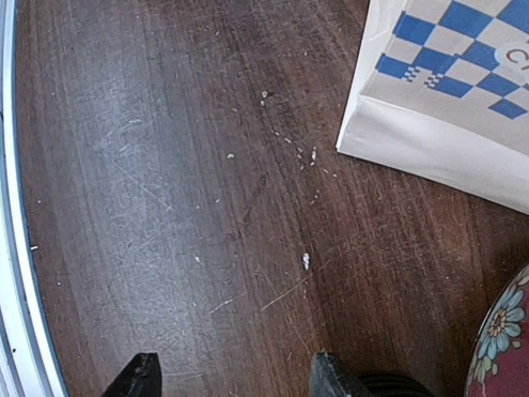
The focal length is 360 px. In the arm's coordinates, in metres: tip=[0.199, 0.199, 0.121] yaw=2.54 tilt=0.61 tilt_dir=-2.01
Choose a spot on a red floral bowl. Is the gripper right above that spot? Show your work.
Red floral bowl: pixel (516, 377)
Going straight down, the gripper lands at: (256, 309)
Gap right in the picture ≈ 0.175 m
Gap up in the picture ≈ -0.064 m
Picture right, in the arm's axes = (cos(yaw), sin(yaw)) = (cos(2.54), sin(2.54)) = (-0.824, 0.566)
Picture up, in the arm's axes = (-sin(yaw), cos(yaw)) = (-0.566, -0.824)
Move = gap right × picture right + gap up × picture up = 0.175 × (-0.824, 0.566) + (-0.064) × (-0.566, -0.824) = (-0.108, 0.152) m
New position = tip + move = (0.199, 0.199) + (-0.108, 0.152) = (0.091, 0.351) m
Length of the move = √((-0.108)² + 0.152²) = 0.186 m
Lined up (within 0.02 m)? 0.186 ≥ 0.02, so no
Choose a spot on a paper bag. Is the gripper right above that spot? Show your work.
Paper bag: pixel (456, 102)
Going straight down, the gripper lands at: (256, 309)
Gap right in the picture ≈ 0.080 m
Gap up in the picture ≈ 0.083 m
Picture right, in the arm's axes = (cos(yaw), sin(yaw)) = (cos(2.54), sin(2.54)) = (-0.824, 0.566)
Picture up, in the arm's axes = (-sin(yaw), cos(yaw)) = (-0.566, -0.824)
Move = gap right × picture right + gap up × picture up = 0.080 × (-0.824, 0.566) + 0.083 × (-0.566, -0.824) = (-0.113, -0.023) m
New position = tip + move = (0.199, 0.199) + (-0.113, -0.023) = (0.086, 0.176) m
Length of the move = √((-0.113)² + (-0.023)²) = 0.115 m
Lined up (within 0.02 m)? 0.115 ≥ 0.02, so no
